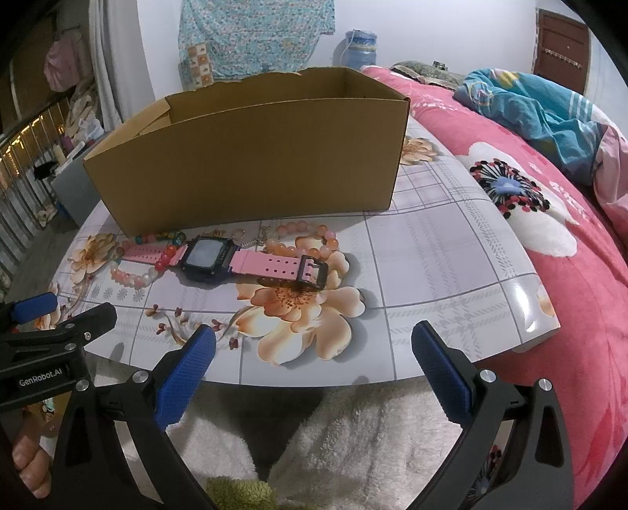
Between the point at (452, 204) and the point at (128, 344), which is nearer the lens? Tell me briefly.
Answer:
The point at (128, 344).
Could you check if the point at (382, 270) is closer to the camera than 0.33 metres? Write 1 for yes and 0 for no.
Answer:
1
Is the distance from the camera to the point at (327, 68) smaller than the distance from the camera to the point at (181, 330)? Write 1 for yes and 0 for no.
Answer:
0
